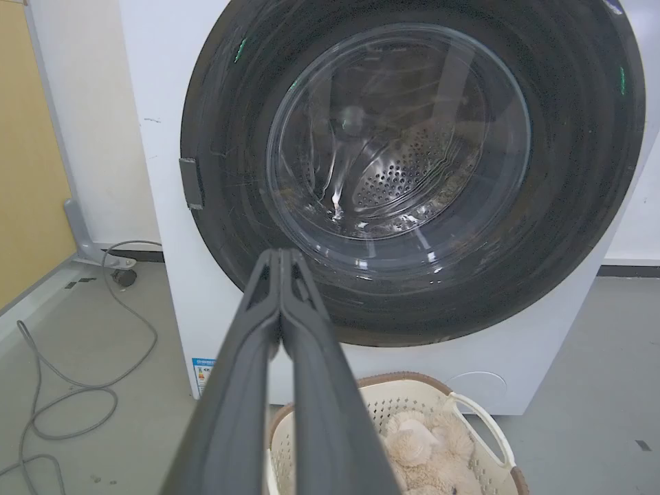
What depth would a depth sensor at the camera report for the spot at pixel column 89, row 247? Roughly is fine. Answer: 96 centimeters
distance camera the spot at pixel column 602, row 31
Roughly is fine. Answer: 31 centimeters
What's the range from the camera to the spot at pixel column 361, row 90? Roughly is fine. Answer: 40 centimeters
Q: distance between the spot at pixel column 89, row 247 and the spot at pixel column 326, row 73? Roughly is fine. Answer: 97 centimeters
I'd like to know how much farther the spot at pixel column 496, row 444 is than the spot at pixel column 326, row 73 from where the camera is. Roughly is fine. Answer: 25 centimeters
